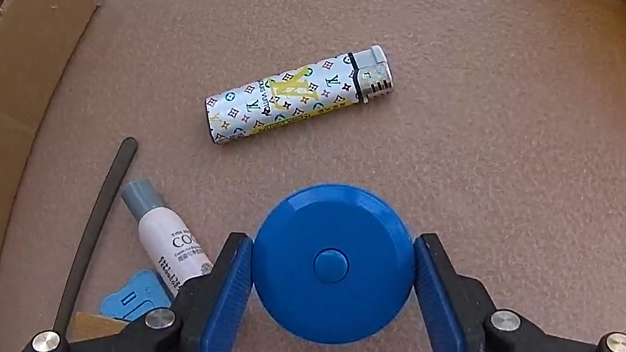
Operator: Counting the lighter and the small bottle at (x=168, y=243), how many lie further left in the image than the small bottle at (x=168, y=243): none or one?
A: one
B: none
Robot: B
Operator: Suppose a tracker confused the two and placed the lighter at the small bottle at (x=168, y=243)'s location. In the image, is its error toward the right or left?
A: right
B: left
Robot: B
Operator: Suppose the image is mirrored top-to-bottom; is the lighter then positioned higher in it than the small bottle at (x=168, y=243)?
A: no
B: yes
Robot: A
